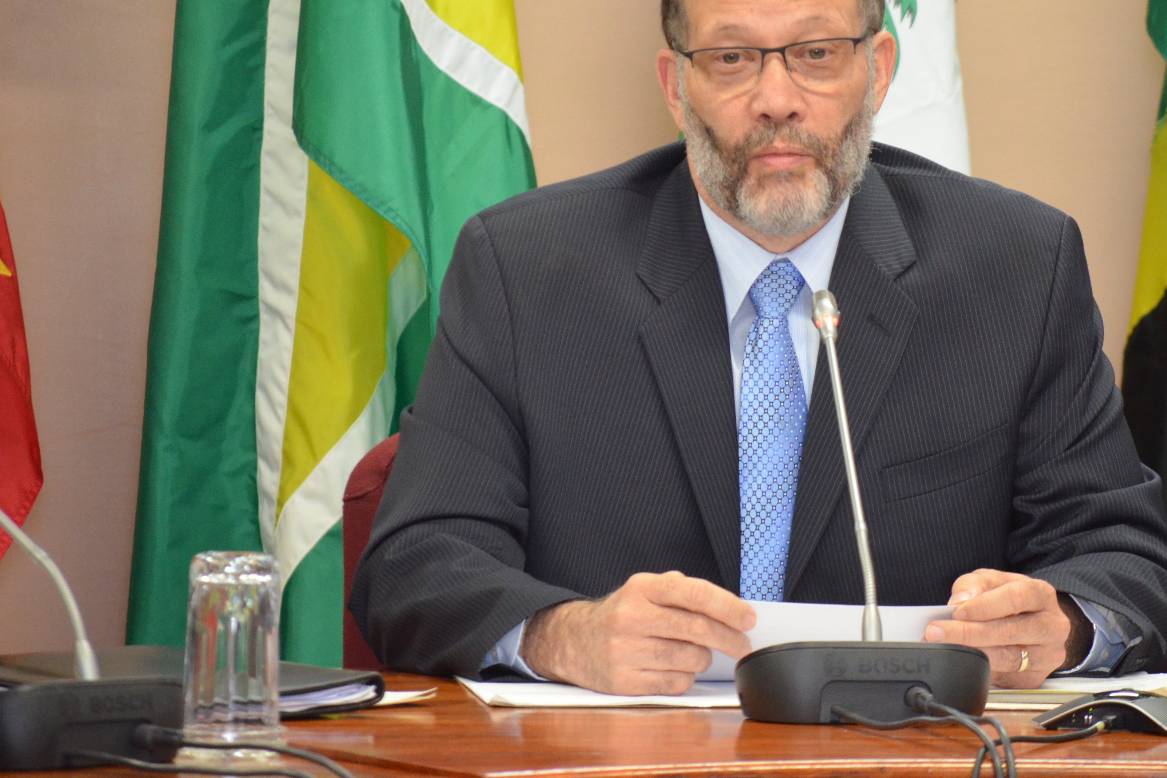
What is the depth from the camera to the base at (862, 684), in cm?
885.0
